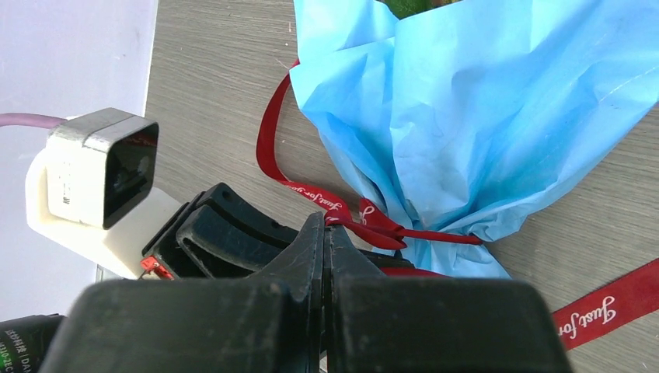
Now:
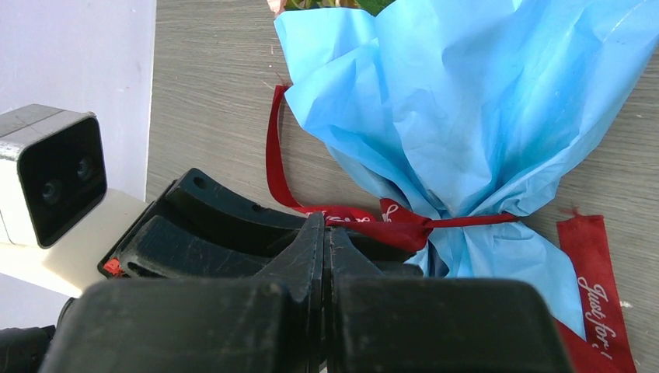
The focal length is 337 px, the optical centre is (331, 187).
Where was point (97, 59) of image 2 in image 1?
[94, 21]
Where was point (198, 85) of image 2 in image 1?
[204, 59]
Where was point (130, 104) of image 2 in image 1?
[126, 73]
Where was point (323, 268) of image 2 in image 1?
on the gripper
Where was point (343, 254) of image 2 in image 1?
on the gripper
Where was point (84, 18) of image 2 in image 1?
out of view
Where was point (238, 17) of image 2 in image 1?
out of view
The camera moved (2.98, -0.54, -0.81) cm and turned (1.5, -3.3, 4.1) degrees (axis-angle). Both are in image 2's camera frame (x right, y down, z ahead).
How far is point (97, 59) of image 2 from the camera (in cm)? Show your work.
Same point in image 1: (94, 21)
Lens distortion: small
Without the rotation = (94, 21) rotated by (-1.5, 3.3, -4.1) degrees = (114, 54)
Disparity in x = 114 - 97 = 17 px
Pixels from centre = 114 - 331 = -217 px
Depth = (focal length · move right - pixels from centre · move ahead) / disparity = (337 · 2.98 - (-217) · (-0.81)) / 17 = (1004.26 - 175.77) / 17 = 828.49 / 17 = 48.7 cm
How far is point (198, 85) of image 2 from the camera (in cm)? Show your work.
Same point in image 1: (204, 59)
Lens distortion: small
Without the rotation = (204, 59) rotated by (-1.5, 3.3, -4.1) degrees = (219, 80)
Disparity in x = 219 - 198 = 21 px
Pixels from centre = 219 - 331 = -112 px
Depth = (focal length · move right - pixels from centre · move ahead) / disparity = (337 · 2.98 - (-112) · (-0.81)) / 21 = (1004.26 - 90.72) / 21 = 913.54 / 21 = 43.5 cm
